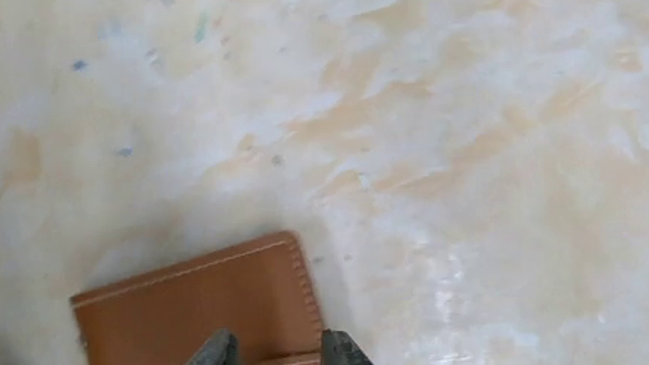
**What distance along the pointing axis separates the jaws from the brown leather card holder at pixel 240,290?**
0.043 meters

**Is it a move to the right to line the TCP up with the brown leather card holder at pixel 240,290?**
No

